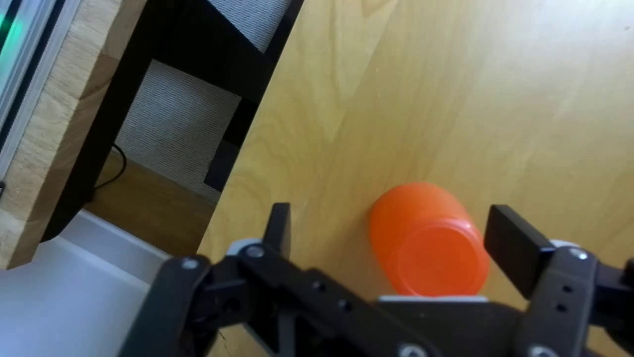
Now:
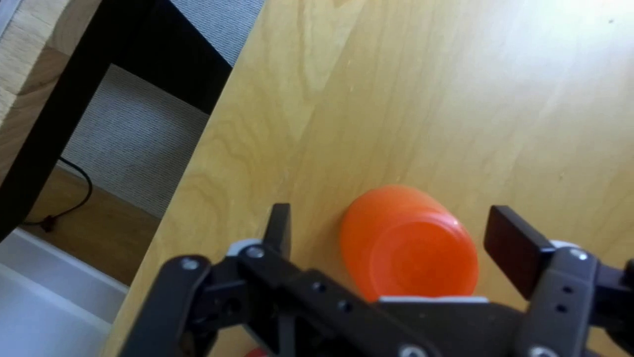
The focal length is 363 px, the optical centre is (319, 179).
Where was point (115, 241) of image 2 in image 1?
[150, 211]
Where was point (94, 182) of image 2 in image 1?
[128, 156]
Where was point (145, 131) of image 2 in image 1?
[172, 106]
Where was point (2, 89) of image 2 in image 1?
[66, 94]
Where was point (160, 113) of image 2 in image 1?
[185, 88]
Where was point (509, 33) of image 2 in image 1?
[528, 40]
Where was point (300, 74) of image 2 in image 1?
[332, 81]
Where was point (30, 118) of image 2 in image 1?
[89, 118]
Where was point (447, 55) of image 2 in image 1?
[469, 62]
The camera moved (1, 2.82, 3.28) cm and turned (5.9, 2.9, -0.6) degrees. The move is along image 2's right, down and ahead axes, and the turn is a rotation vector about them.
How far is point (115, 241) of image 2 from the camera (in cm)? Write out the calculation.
Match in image 1: (150, 211)
Lens distortion: small
Without the rotation = (150, 211) rotated by (-5.9, -2.9, 0.6) degrees = (124, 249)
Disparity in x = 124 - 115 = 9 px, too small to triangulate
Estimated depth ≈ 109.7 cm
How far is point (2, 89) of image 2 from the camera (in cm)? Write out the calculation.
Match in image 1: (66, 94)
Lens distortion: small
Without the rotation = (66, 94) rotated by (-5.9, -2.9, 0.6) degrees = (44, 127)
Disparity in x = 44 - 2 = 42 px
Pixels from centre = 44 - 319 = -275 px
Depth = (focal length * move right - pixels from centre * move ahead) / disparity = (363 * 1 - (-275) * 3.28) / 42 = (363 - (-902)) / 42 = 1265 / 42 = 30.1 cm
